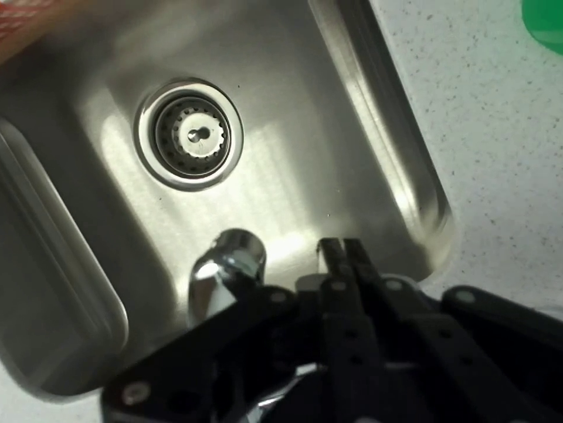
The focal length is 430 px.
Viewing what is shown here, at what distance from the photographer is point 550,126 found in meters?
0.25

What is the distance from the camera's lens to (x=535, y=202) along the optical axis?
266mm

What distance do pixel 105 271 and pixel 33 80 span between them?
0.21 meters

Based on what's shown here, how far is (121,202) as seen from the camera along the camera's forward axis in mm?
471

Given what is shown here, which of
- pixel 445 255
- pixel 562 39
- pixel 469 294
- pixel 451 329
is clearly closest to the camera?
pixel 451 329

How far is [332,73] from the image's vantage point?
39.7 cm

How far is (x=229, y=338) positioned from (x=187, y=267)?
15.58 inches

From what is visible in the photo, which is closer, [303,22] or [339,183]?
[303,22]

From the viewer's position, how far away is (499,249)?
276mm

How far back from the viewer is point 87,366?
0.42 m

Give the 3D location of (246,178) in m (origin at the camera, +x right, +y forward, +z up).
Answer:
(-0.038, 0.450, 0.034)

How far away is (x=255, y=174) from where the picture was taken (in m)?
0.45

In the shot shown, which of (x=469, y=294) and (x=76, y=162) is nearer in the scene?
(x=469, y=294)

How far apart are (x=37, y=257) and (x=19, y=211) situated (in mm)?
52

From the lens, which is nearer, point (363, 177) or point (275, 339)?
point (275, 339)

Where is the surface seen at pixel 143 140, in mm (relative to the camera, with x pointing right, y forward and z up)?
(-148, 454, 76)

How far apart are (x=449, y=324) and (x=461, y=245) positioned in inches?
7.53

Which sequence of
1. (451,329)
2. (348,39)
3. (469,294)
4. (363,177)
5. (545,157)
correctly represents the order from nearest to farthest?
(451,329) → (469,294) → (545,157) → (348,39) → (363,177)

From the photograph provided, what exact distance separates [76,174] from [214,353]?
0.43 metres

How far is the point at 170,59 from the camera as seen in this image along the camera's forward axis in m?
0.42

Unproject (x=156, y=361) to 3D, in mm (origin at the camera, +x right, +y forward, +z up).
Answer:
(-28, 94, -33)

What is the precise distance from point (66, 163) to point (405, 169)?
0.35 metres

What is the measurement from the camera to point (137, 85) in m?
0.44
